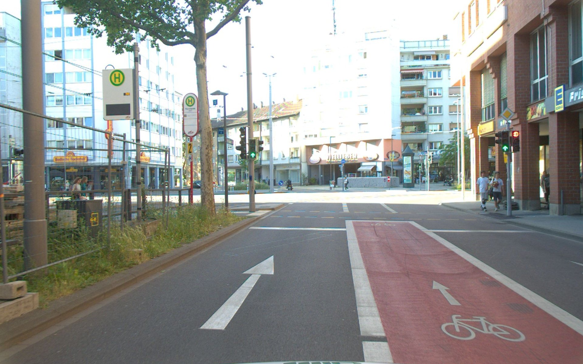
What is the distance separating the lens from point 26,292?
5236mm

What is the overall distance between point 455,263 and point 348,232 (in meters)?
5.02

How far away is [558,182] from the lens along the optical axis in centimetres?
1822

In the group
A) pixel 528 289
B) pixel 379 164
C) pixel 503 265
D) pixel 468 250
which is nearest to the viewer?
pixel 528 289

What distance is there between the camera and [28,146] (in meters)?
6.27

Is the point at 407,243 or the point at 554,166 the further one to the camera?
the point at 554,166

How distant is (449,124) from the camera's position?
79.4 meters

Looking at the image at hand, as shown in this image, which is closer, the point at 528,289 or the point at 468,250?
the point at 528,289

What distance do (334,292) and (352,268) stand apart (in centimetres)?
186

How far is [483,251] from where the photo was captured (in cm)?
1048

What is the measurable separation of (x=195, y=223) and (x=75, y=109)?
58.9 meters

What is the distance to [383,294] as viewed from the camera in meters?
6.56

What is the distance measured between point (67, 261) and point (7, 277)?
124 centimetres

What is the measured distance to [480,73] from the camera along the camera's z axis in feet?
94.1

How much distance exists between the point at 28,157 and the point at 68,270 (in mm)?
1464

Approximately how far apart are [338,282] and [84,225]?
3710mm

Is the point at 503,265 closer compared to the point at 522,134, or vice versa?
the point at 503,265

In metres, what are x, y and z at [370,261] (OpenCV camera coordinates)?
(1.49, 1.42, 9.19)

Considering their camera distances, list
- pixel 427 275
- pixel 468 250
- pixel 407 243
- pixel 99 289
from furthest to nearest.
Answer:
pixel 407 243 > pixel 468 250 > pixel 427 275 > pixel 99 289

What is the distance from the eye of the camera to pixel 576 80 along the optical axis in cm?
1779

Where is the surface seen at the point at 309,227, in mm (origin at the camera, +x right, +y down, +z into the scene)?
(573, 1338, 15290)

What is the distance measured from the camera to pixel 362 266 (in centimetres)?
873

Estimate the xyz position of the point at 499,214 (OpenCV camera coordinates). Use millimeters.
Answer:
(8519, 1285, 20101)
